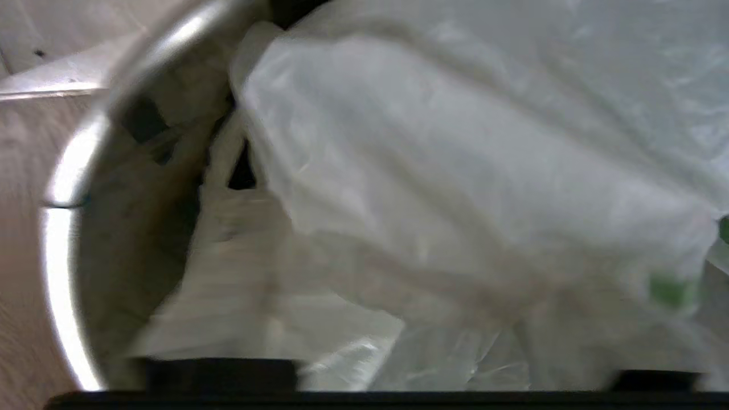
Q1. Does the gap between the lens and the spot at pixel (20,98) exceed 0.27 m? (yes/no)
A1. yes

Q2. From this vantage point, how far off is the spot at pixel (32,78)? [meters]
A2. That's 0.347 m.

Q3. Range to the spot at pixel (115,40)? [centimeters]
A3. The camera is 33.4 cm from the spot at pixel (115,40).

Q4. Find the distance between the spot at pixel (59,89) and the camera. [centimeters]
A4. Around 35.2 cm.

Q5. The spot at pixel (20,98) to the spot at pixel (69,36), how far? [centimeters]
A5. Roughly 8.5 cm.

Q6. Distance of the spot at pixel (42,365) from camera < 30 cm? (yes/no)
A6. no

